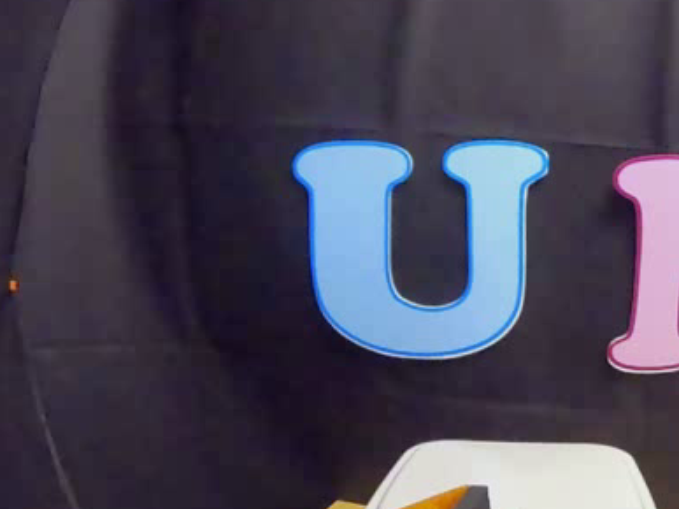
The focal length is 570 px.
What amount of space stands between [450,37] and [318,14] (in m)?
0.203

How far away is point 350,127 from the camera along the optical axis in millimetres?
736

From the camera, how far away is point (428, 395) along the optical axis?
2.460 ft

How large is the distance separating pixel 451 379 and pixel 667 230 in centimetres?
36.5

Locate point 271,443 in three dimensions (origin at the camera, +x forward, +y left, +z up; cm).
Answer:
(87.4, 13.7, -33.3)

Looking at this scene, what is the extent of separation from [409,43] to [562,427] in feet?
2.038

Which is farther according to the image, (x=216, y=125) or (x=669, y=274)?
(x=216, y=125)

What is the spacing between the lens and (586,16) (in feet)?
2.035

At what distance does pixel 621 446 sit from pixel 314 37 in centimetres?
77.5

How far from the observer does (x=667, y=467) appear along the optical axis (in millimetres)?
641

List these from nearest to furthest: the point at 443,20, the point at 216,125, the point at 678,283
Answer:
the point at 678,283 < the point at 443,20 < the point at 216,125

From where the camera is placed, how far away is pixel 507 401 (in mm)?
709

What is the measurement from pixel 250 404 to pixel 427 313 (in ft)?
1.180

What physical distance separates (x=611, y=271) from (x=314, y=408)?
0.489 meters

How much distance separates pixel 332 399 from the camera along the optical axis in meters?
0.812

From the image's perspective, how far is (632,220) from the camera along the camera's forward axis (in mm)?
618

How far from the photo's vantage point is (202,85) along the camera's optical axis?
824 mm

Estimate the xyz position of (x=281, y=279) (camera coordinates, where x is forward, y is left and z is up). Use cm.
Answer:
(80.4, 8.5, -4.0)

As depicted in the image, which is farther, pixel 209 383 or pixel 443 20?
pixel 209 383

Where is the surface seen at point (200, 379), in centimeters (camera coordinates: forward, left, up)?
(90.0, 24.7, -22.3)

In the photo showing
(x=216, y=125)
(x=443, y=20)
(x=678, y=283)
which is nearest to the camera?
(x=678, y=283)

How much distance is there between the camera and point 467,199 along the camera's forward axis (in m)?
0.687
